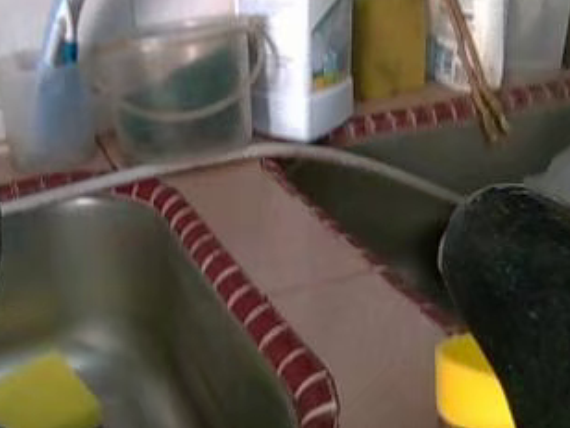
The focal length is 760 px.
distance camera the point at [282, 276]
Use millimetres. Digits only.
409
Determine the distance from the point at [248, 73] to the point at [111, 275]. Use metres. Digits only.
0.174
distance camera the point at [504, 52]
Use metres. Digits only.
0.673
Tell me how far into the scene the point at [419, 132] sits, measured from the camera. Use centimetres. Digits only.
63.3
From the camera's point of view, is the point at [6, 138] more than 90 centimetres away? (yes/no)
no
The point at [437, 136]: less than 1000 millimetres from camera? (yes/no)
yes
